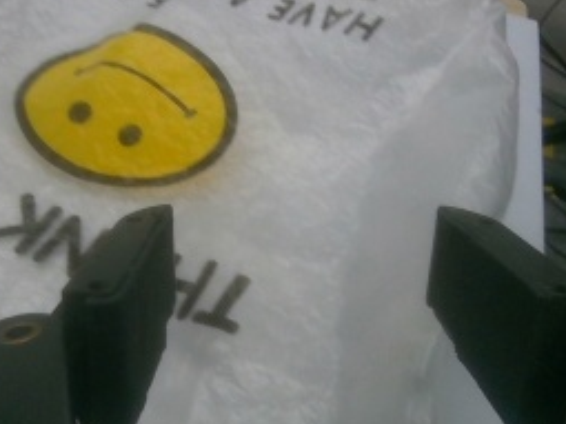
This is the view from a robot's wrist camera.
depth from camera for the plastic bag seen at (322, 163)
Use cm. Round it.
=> 23 centimeters
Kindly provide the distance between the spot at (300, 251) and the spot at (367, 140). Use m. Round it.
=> 0.06 meters
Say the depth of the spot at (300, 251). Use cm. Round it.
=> 22 centimeters
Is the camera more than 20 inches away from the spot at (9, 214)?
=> nope
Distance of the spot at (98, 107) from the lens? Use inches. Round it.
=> 9 inches
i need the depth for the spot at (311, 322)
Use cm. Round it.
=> 20 centimeters
